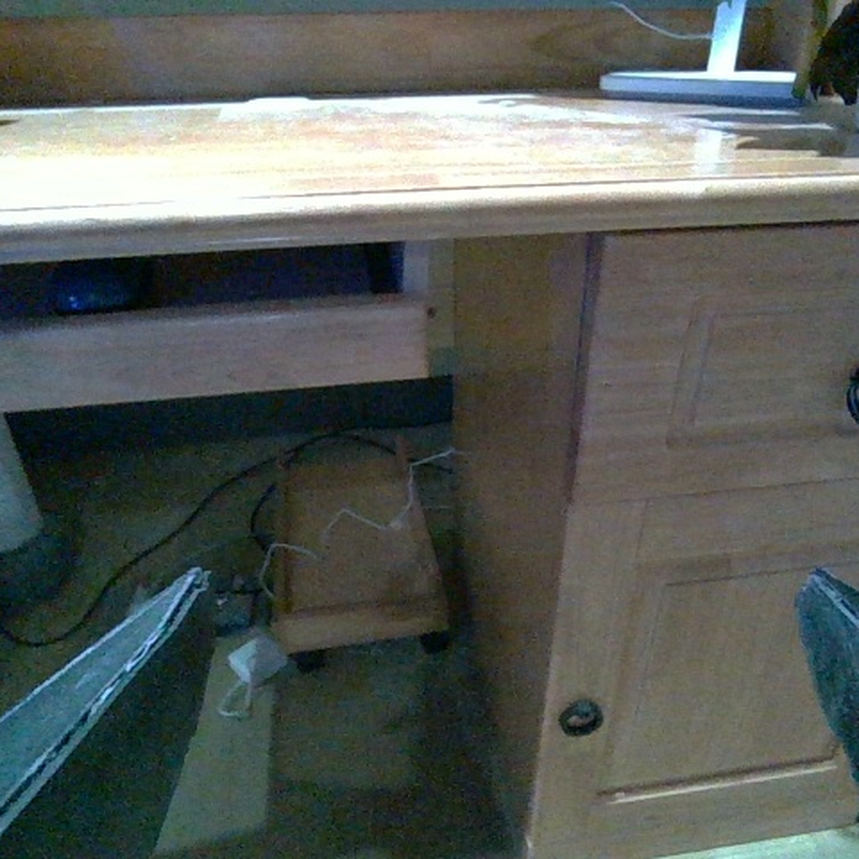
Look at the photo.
Q1. Before grasping the drawer @ [800, 331], does the gripper need to go left? Answer yes or no.
A1. No.

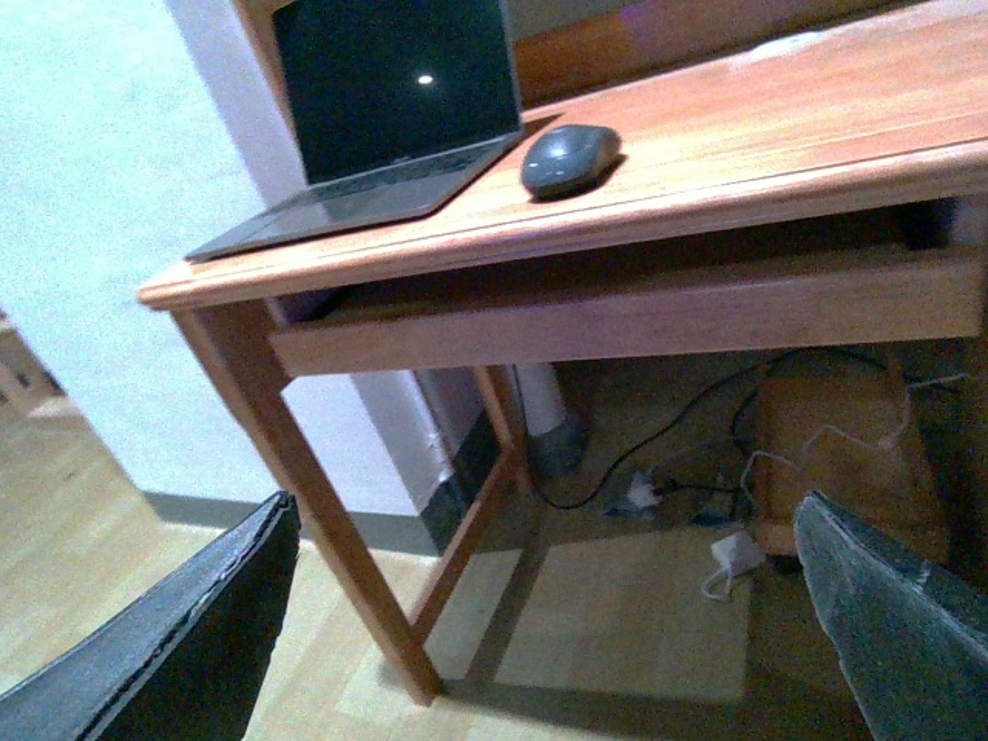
Q2. Before grasping the domed oval mouse @ [570, 159], does the gripper need to go left? Answer yes or no.
A2. No.

